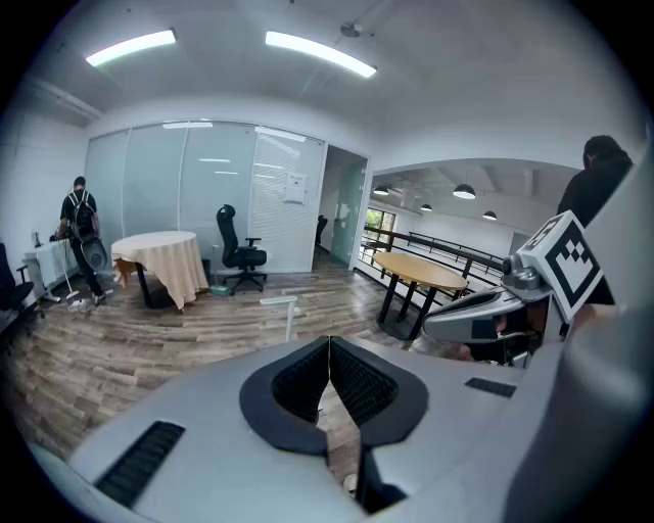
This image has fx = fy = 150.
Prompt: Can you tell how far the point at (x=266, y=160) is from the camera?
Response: ~2.0 m

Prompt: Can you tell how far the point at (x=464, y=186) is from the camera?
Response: ~2.4 m

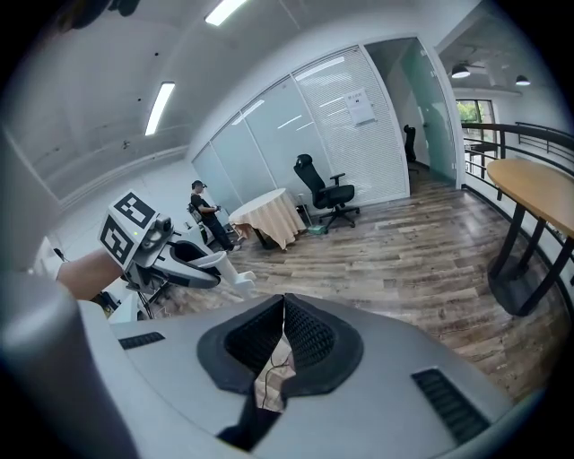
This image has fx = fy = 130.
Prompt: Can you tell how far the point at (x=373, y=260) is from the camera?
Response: ~1.1 m

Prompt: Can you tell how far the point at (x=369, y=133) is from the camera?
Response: ~1.5 m

